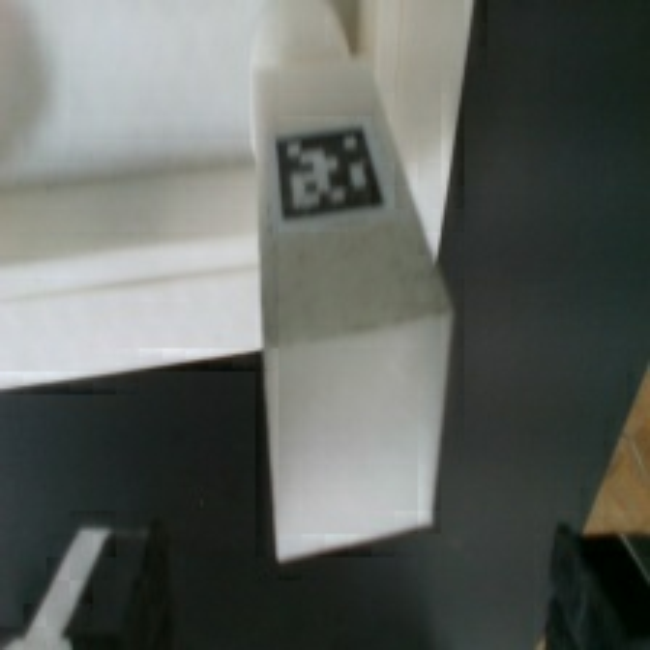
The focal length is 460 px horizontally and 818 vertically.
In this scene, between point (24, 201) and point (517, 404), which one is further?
point (517, 404)

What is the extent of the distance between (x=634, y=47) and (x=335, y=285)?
6.40 inches

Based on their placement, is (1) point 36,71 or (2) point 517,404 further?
(2) point 517,404

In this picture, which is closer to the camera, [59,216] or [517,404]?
[59,216]

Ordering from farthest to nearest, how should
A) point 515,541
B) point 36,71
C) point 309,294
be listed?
point 515,541, point 36,71, point 309,294

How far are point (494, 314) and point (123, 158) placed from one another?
0.539ft

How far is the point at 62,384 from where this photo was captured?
0.193 meters

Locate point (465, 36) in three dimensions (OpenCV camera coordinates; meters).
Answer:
(0.039, -0.046, 0.133)

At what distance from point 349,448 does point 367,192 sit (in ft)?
0.099

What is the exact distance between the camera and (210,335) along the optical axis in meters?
0.158

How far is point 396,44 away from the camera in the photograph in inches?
5.15

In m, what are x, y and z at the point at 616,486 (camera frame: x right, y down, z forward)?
(1.007, 0.328, 1.614)

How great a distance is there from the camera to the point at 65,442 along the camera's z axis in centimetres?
20.5

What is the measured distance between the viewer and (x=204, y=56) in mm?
148

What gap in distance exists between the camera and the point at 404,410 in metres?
0.083

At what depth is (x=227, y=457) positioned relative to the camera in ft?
0.740

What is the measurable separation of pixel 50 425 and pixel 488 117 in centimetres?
19.7

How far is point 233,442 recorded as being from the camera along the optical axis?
223 millimetres

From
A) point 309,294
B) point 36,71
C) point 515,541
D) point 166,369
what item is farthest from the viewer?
point 515,541

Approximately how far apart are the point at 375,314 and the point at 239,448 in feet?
0.530

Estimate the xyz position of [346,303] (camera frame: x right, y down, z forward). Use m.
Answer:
(0.003, -0.002, 0.078)

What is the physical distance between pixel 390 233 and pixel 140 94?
0.332 ft

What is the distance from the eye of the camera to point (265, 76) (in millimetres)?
120
